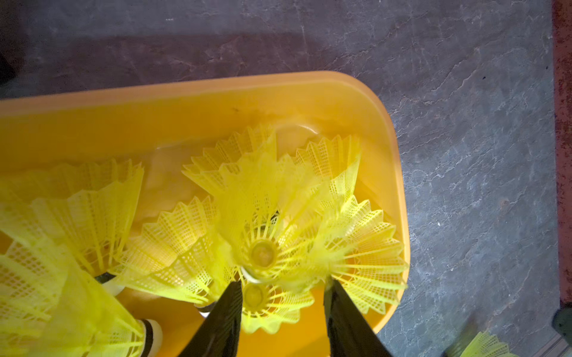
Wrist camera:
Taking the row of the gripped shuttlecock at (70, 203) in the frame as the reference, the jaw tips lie below it.
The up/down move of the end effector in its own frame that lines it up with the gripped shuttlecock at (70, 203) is 3.7 cm up.
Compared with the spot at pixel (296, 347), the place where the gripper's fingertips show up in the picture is higher.
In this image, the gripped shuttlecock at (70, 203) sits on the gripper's left.
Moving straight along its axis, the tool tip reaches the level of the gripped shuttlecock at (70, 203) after 1.3 cm.
